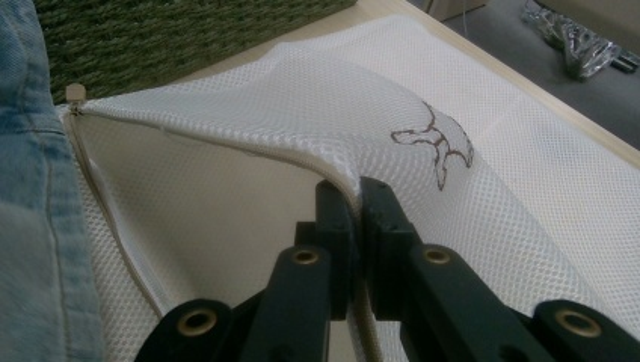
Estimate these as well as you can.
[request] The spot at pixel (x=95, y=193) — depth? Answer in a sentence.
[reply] The spot at pixel (x=95, y=193) has a depth from the camera of 19.9cm.
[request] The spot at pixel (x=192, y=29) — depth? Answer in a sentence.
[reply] The spot at pixel (x=192, y=29) has a depth from the camera of 28.8cm.
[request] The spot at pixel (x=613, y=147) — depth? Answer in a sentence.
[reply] The spot at pixel (x=613, y=147) has a depth from the camera of 34.4cm.
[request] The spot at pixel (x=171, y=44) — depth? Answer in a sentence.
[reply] The spot at pixel (x=171, y=44) has a depth from the camera of 28.4cm.
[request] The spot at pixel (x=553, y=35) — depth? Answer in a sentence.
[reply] The spot at pixel (x=553, y=35) has a depth from the camera of 183.7cm.
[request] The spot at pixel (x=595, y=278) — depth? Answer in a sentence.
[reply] The spot at pixel (x=595, y=278) has a depth from the camera of 25.6cm.
